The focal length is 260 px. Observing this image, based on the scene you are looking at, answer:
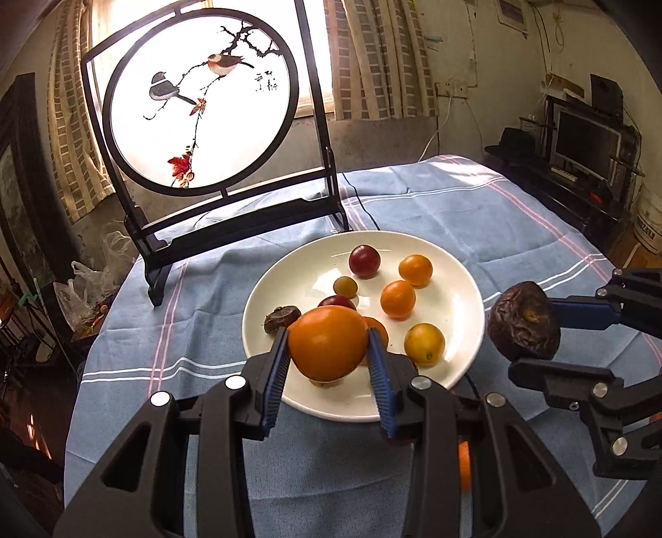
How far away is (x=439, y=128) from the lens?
0.958 m

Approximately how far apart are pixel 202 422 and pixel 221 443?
0.011 metres

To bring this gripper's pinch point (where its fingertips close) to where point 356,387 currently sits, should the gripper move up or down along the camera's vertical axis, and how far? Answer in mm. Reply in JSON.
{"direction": "down", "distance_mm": 68}

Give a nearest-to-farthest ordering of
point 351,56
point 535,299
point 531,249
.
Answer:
1. point 535,299
2. point 531,249
3. point 351,56

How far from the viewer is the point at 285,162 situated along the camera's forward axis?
1001mm

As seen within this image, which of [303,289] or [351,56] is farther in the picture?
[351,56]

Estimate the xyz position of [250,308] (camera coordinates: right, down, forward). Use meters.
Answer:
(-0.085, 0.040, 0.272)

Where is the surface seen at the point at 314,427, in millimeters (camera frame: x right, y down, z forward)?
(-11, 134, 191)

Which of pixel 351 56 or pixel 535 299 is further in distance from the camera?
pixel 351 56

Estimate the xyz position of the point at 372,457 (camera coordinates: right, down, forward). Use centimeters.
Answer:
(3.7, 15.0, 16.4)

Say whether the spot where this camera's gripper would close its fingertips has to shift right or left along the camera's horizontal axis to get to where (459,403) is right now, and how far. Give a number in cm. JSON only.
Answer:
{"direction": "right", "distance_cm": 4.4}

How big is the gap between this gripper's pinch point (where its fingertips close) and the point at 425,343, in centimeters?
10.9

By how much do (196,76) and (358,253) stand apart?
337mm

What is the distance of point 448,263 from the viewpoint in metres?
0.282

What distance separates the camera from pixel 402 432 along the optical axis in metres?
0.063

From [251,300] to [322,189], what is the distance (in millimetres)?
349

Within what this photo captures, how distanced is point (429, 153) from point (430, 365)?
110.9cm

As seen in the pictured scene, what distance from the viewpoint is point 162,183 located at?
0.308 m

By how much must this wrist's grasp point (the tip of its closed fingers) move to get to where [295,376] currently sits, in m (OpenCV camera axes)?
(-0.030, 0.063, 0.093)

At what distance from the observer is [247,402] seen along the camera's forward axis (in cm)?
7.1

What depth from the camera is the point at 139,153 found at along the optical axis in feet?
0.875

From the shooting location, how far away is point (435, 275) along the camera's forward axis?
0.959 feet

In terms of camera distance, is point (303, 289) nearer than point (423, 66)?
Yes

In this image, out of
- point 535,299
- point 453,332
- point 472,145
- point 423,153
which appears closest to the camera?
point 535,299

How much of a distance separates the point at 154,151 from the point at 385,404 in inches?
15.84

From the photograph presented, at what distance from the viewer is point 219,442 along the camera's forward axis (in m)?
0.050

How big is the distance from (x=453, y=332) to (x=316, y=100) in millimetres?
346
